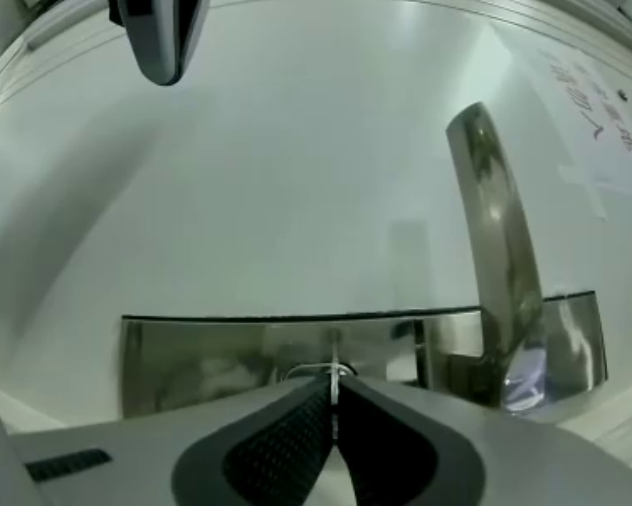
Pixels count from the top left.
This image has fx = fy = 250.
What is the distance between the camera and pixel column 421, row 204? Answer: 0.166 m
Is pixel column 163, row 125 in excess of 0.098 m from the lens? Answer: yes
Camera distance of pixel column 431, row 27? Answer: 0.245 m
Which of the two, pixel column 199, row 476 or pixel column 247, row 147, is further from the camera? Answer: pixel column 247, row 147
